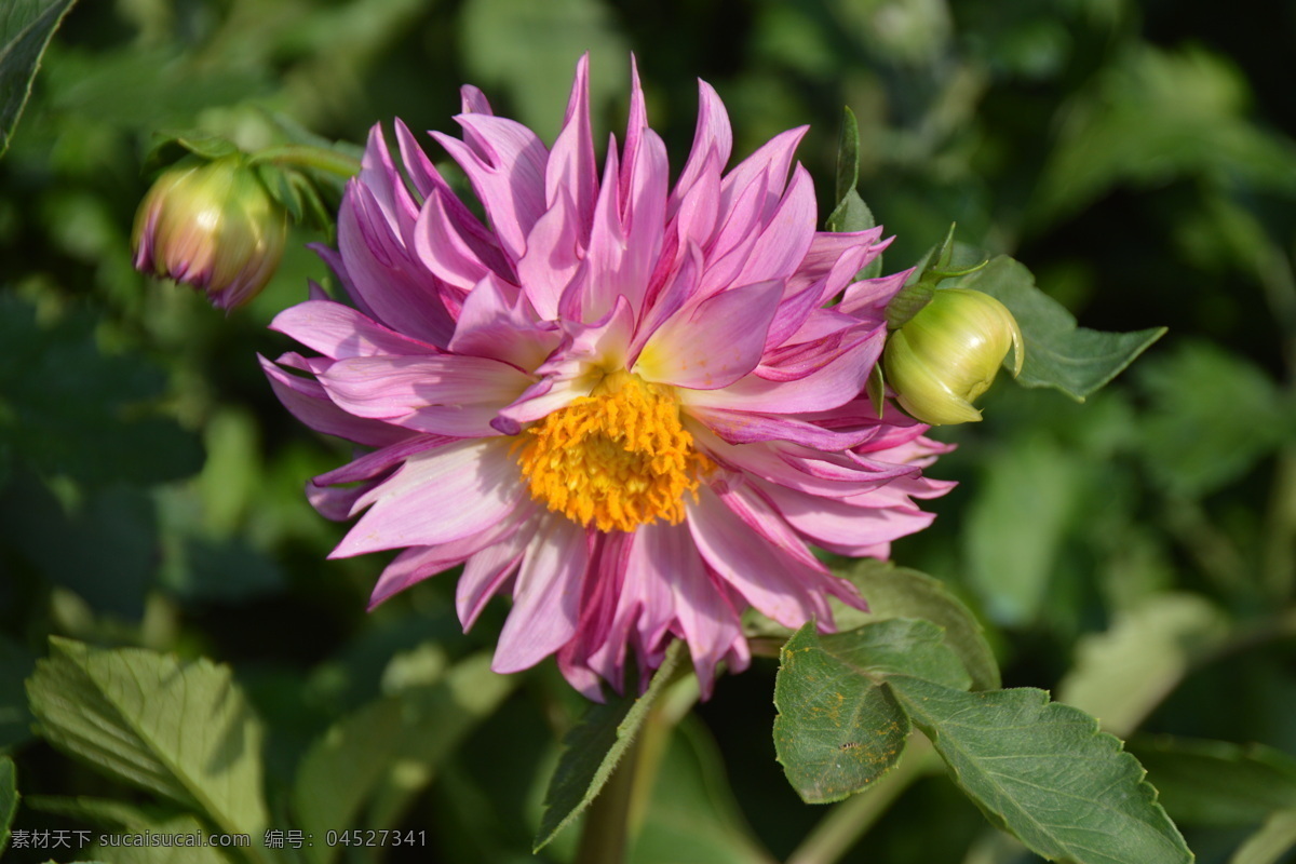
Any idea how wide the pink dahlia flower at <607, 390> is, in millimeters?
About 94 millimeters across.
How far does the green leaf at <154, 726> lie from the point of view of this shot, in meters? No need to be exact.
That's 0.25 meters.
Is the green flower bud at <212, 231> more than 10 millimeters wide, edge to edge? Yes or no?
Yes
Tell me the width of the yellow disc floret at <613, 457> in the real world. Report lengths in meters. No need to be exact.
Approximately 0.03 meters.
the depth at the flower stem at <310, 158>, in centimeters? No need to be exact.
It's about 25 centimeters away.
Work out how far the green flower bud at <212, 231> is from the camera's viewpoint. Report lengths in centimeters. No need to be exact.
Close to 25 centimeters.
